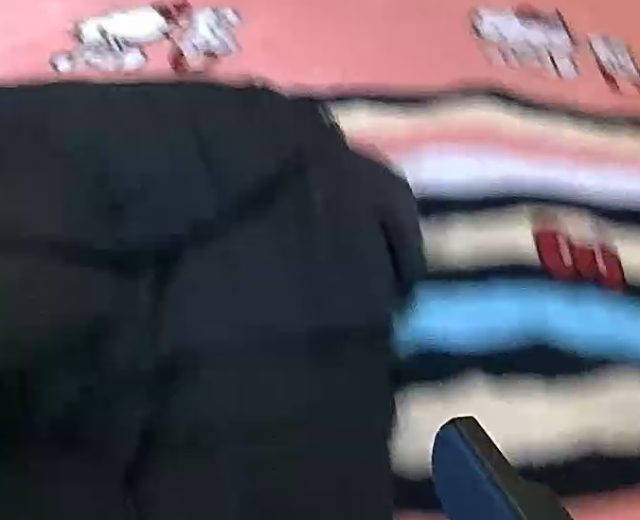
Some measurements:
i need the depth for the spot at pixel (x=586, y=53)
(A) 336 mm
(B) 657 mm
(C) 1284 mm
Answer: B
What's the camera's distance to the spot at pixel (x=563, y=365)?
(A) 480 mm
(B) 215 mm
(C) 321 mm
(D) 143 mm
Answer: C
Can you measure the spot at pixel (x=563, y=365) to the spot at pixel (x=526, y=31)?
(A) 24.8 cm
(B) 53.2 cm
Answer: B
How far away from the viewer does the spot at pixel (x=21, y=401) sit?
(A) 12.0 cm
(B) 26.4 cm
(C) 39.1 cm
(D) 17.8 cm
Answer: B
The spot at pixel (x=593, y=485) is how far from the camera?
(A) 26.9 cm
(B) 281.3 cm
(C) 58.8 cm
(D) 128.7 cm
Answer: A
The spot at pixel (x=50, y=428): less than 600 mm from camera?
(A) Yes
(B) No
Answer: A
